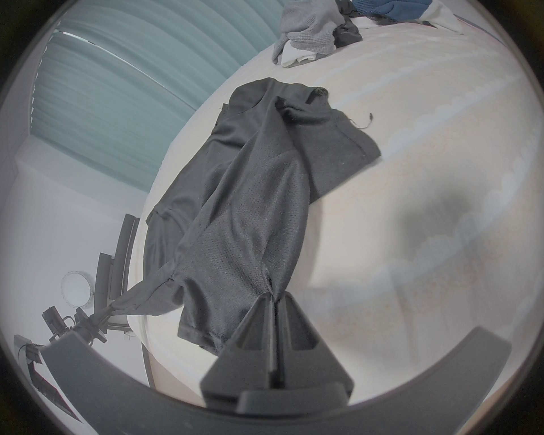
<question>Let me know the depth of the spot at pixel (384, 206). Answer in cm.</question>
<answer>7.6 cm</answer>
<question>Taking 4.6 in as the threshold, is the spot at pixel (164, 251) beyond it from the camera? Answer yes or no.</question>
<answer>yes</answer>
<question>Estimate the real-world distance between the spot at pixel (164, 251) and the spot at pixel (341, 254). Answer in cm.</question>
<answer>31.0 cm</answer>
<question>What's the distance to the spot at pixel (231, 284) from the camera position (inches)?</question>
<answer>4.4 in</answer>
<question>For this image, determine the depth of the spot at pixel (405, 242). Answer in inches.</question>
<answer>2.5 in</answer>
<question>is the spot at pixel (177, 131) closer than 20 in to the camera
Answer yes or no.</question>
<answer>no</answer>
